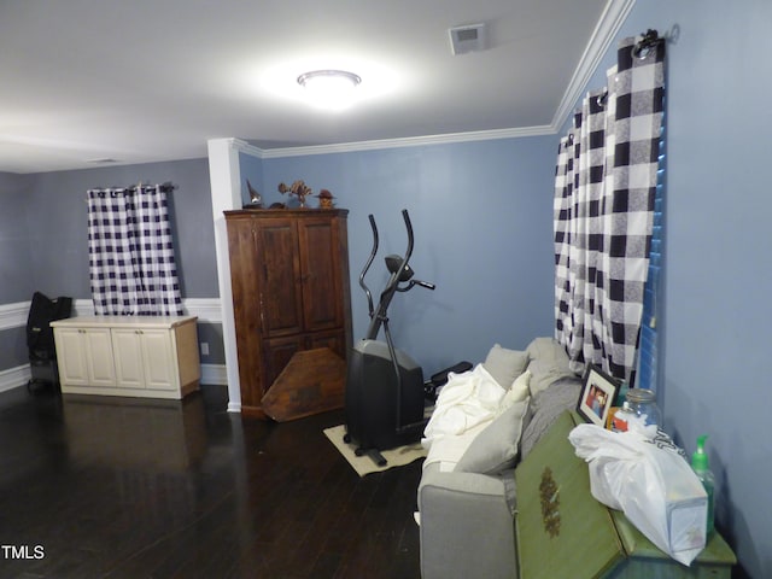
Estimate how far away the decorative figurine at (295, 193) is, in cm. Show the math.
Opposite edges: (278, 185), (307, 205)
Physical size ≈ 32.2 cm
Apparent size = sqrt((307 - 278)^2 + (205 - 185)^2) = 35 px
Focal length ≈ 440 px
Depth = focal length * physical size / apparent size = 440 * 32.2 / 35 = 404.8 cm
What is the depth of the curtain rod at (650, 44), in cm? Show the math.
Opposite edges: (632, 55), (659, 32)
Physical size ≈ 10.6 cm
Apparent size = sqrt((659 - 632)^2 + (55 - 32)^2) = 35 px
Depth = focal length * physical size / apparent size = 440 * 10.6 / 35 = 133.3 cm
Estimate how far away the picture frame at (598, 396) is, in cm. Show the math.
Opposite edges: (605, 372), (591, 423)
Physical size ≈ 18.3 cm
Apparent size = sqrt((605 - 591)^2 + (423 - 372)^2) = 53 px
Depth = focal length * physical size / apparent size = 440 * 18.3 / 53 = 151.9 cm
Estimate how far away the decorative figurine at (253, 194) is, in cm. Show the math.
Opposite edges: (248, 179), (247, 208)
Physical size ≈ 25.3 cm
Apparent size = sqrt((248 - 247)^2 + (208 - 179)^2) = 29 px
Depth = focal length * physical size / apparent size = 440 * 25.3 / 29 = 383.9 cm
